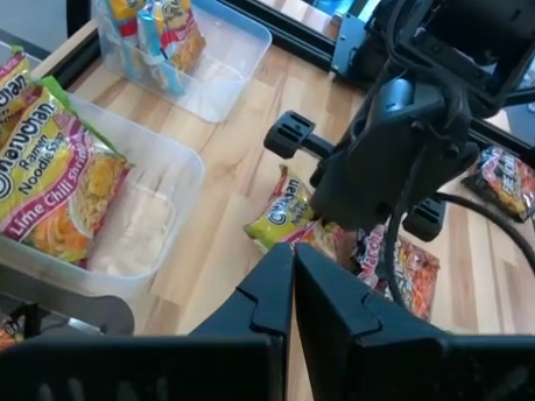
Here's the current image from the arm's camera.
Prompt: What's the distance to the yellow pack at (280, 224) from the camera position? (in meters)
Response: approximately 0.401 meters

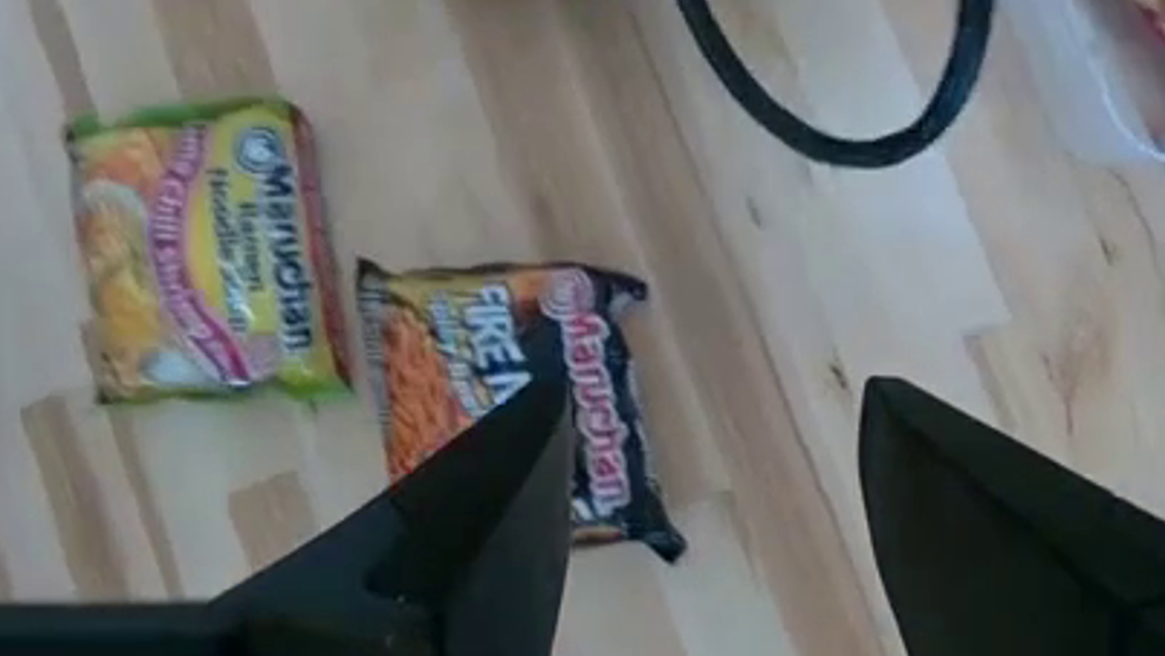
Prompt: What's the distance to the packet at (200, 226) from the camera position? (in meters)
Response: approximately 0.390 meters

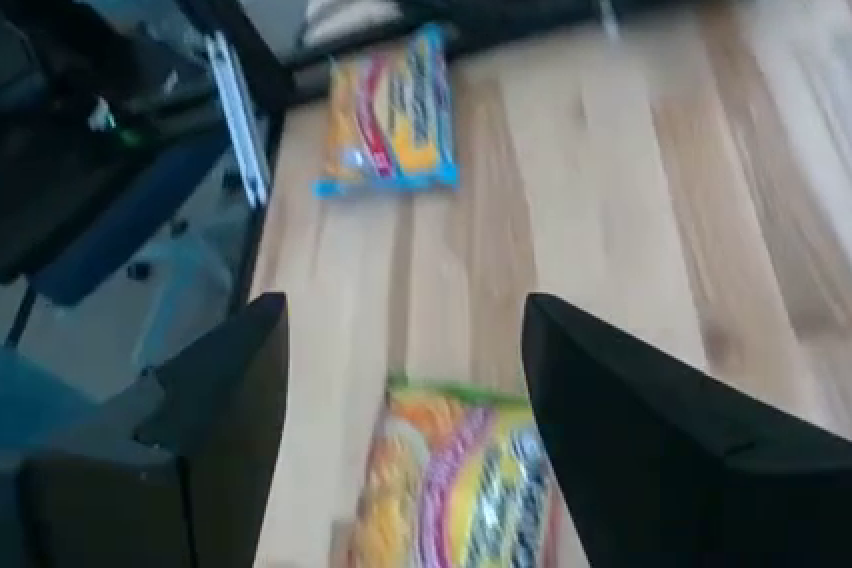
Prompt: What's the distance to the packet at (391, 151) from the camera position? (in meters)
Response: approximately 0.508 meters

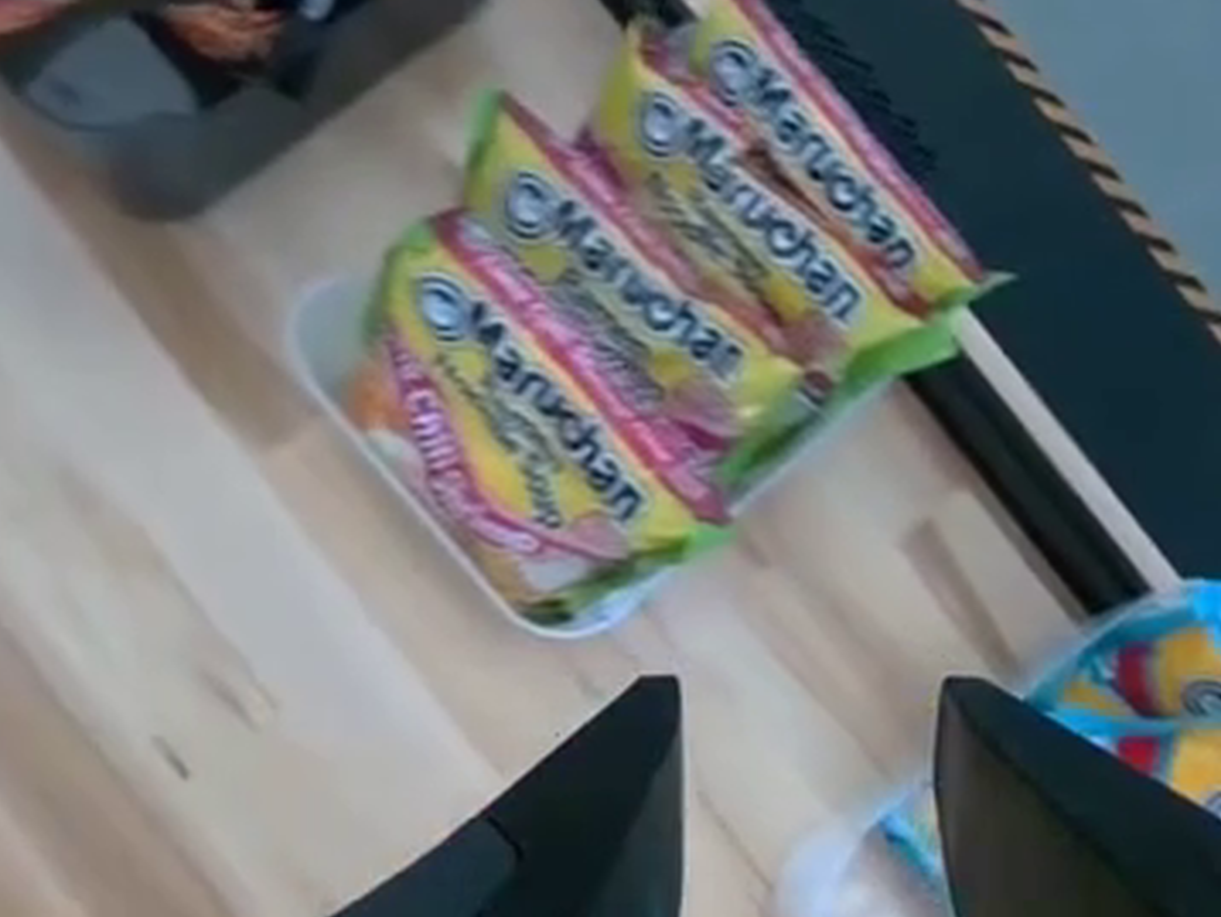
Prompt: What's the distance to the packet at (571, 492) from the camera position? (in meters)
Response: approximately 0.328 meters

